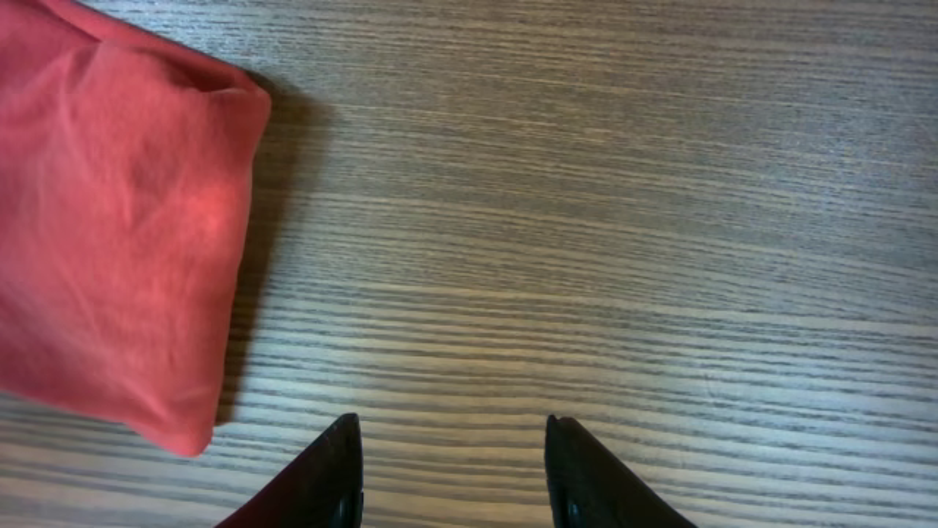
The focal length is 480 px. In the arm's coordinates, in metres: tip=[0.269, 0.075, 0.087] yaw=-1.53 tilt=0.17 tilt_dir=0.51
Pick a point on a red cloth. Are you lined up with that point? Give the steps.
Red cloth: pixel (135, 118)
Spot straight below the gripper: (485, 283)
Error right in the image: about -0.108 m
Error up in the image: about 0.062 m
Image right, in the arm's axes = (cos(yaw), sin(yaw)) = (cos(-1.53), sin(-1.53)) = (0.041, -0.999)
Image up, in the arm's axes = (-sin(yaw), cos(yaw)) = (0.999, 0.041)
Move = error right * image right + error up * image up = -0.108 * (0.041, -0.999) + 0.062 * (0.999, 0.041) = (0.058, 0.110) m
Goal = tip + move = (0.269, 0.075) + (0.058, 0.110) = (0.327, 0.185) m
Distance to move = sqrt(0.058^2 + 0.110^2) = 0.124 m
Lined up (within 0.02 m)? 0.124 >= 0.02, so no
